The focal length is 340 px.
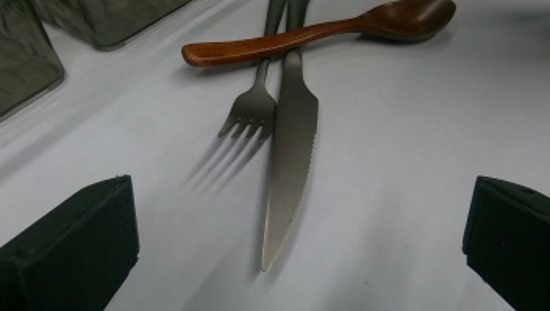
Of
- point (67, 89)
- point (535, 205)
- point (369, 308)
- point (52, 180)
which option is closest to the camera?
point (535, 205)

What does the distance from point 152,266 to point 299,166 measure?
72mm

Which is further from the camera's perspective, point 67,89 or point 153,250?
point 67,89

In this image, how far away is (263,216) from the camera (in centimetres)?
14.1

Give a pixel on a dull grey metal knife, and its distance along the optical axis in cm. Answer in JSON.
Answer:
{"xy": [288, 146], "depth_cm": 15.8}

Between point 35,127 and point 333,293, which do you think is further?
point 35,127

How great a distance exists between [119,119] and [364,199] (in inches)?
4.89

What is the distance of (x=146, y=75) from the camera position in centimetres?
19.0

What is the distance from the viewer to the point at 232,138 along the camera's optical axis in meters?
0.165

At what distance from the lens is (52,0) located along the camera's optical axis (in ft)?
0.624

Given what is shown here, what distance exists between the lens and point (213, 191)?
0.146 m

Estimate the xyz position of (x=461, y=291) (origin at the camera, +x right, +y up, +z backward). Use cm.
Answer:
(7.1, -5.2, -12.7)

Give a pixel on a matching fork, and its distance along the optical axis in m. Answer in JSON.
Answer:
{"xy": [255, 102], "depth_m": 0.179}

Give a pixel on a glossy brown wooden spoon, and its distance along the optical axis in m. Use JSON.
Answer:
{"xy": [313, 28], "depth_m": 0.201}

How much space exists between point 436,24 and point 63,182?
8.97 inches

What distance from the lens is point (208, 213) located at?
0.140 m

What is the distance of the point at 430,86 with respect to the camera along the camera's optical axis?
0.201 m

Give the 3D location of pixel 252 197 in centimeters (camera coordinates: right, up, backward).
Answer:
(-1.0, -1.8, -14.6)

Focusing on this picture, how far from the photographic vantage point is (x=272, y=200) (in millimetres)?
138

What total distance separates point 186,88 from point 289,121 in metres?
0.061
